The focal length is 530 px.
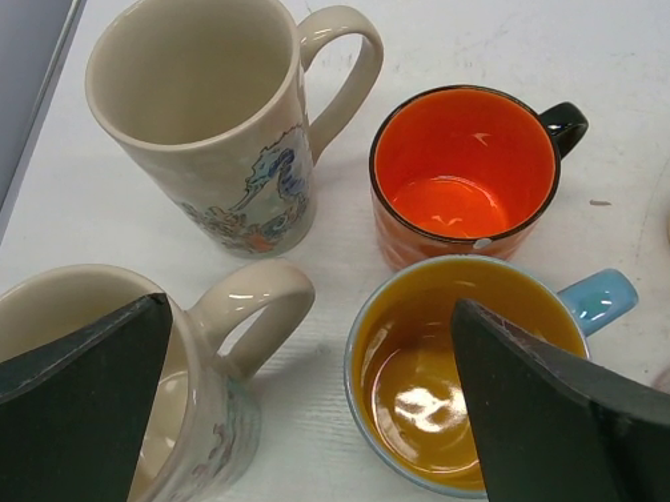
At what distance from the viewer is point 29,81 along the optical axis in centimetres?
43.6

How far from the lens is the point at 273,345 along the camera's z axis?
0.238 meters

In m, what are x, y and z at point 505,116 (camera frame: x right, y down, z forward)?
(0.087, -0.068, 0.267)

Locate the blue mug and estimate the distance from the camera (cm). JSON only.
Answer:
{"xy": [421, 376], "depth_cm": 28.7}

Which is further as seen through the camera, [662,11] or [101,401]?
[662,11]

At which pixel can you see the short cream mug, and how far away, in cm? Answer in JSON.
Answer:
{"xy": [221, 376], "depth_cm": 20.1}

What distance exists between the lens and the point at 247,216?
0.260m

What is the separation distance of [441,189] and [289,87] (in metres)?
0.147

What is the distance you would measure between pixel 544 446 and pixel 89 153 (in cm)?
36.8

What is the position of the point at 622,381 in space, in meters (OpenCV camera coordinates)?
(0.048, 0.022, 0.088)

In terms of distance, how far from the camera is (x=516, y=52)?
37.4 cm

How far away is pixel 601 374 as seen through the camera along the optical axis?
0.295ft

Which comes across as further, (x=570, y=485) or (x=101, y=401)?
(x=101, y=401)

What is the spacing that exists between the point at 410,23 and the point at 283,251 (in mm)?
205

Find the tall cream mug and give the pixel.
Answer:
(215,123)

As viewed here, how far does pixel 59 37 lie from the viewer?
1.517 feet

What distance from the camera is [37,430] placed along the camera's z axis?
8.4cm

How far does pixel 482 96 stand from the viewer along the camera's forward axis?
0.861 feet

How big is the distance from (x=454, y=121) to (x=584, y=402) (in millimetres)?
227

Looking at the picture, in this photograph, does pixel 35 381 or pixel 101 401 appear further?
pixel 101 401
